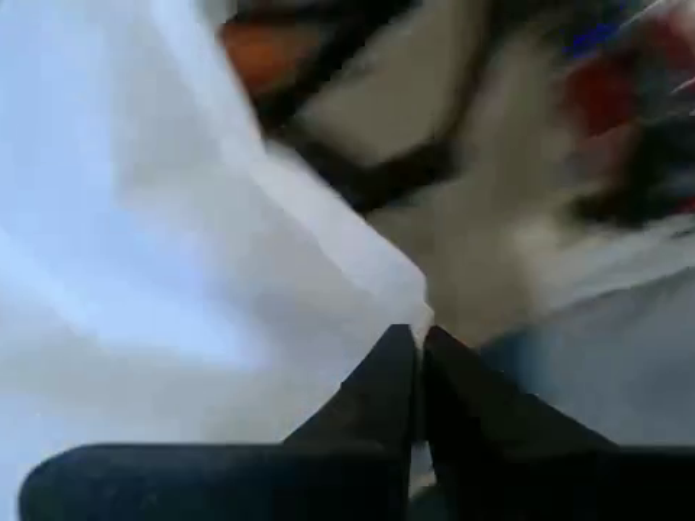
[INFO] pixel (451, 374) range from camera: 3.0 in
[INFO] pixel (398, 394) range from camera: 2.7 in
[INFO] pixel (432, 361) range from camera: 3.3 in
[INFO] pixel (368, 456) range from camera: 1.3 in
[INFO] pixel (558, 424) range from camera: 2.3 in
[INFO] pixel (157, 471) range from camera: 1.3 in
